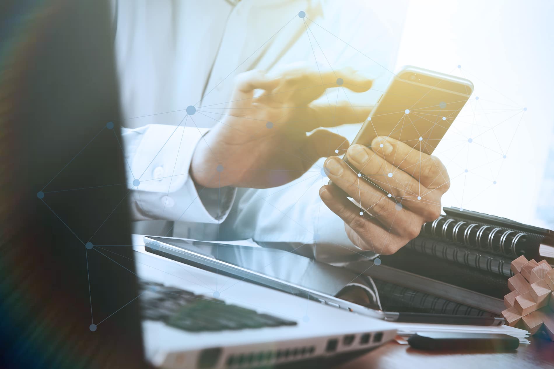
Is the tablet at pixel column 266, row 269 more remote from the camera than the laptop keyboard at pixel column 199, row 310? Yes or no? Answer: Yes.
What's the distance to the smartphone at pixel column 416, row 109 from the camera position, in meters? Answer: Depth: 0.397 m.
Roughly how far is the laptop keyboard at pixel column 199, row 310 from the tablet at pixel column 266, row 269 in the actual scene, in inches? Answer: Roughly 3.4 in.
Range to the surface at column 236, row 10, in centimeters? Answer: 38.7 cm or so.
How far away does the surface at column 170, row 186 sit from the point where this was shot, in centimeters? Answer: About 38.3 cm.
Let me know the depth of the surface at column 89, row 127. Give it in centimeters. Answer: 36.7 cm, roughly.
